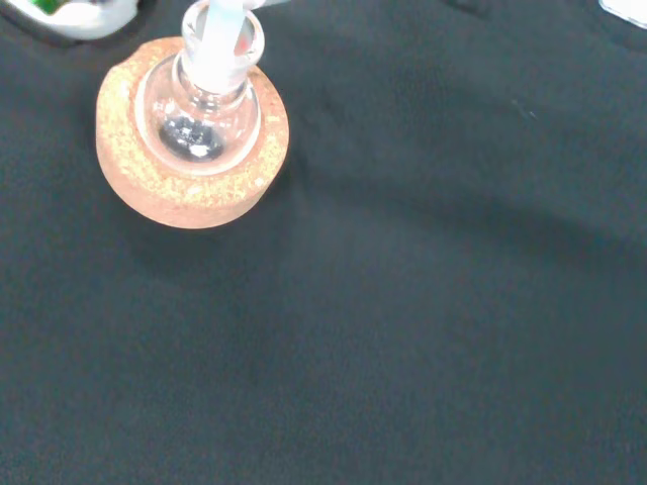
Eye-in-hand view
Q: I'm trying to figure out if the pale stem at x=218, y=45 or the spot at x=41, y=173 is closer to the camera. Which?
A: It's the pale stem at x=218, y=45.
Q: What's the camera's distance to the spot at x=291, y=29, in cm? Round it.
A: Maybe 32 cm.
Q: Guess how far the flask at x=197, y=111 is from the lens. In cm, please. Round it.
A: 23 cm from the camera.
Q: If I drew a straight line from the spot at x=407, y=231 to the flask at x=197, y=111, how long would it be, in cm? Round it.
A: Around 12 cm.
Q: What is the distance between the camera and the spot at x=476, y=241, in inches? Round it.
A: It's about 13 in away.
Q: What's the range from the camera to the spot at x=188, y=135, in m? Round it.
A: About 0.25 m from the camera.
